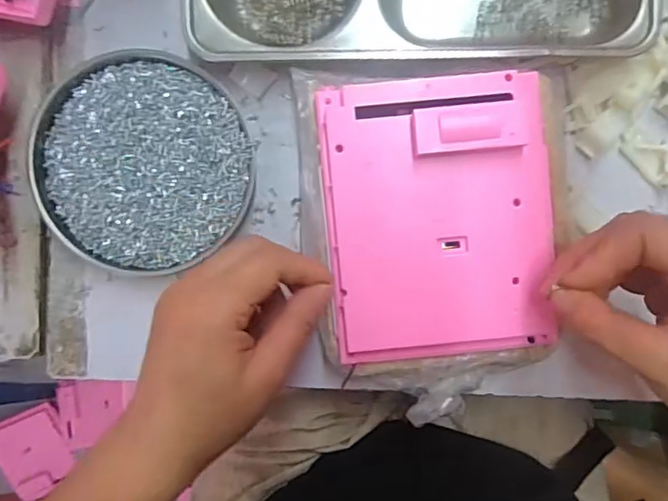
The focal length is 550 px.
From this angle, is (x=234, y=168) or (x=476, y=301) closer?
(x=476, y=301)

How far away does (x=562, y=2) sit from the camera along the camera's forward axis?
352 mm

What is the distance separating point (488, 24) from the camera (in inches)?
14.13

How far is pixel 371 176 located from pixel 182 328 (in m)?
0.128

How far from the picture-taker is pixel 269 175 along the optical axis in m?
0.372

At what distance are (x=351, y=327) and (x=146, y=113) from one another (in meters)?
0.182

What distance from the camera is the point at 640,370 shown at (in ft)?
0.795

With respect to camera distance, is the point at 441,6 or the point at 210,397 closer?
the point at 210,397

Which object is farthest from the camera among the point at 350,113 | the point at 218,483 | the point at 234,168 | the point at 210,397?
the point at 218,483

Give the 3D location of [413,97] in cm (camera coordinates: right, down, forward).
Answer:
(4.5, -8.5, 30.8)

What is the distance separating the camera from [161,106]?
0.350 meters

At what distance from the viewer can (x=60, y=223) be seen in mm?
363

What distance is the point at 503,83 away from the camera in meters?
0.301

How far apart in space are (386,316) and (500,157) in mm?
111

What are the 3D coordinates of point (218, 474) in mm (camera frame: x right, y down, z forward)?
(-92, 179, 448)

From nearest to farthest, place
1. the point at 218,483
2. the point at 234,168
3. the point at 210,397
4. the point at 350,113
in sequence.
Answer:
the point at 210,397, the point at 350,113, the point at 234,168, the point at 218,483

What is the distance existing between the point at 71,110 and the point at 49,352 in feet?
0.525

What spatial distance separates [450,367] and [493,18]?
22.8cm

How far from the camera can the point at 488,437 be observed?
0.440 metres

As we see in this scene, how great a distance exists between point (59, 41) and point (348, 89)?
20.1 cm

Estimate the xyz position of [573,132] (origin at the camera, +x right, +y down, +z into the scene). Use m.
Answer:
(0.159, -0.078, 0.357)

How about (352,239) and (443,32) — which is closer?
(352,239)

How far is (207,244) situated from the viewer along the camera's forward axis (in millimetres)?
355
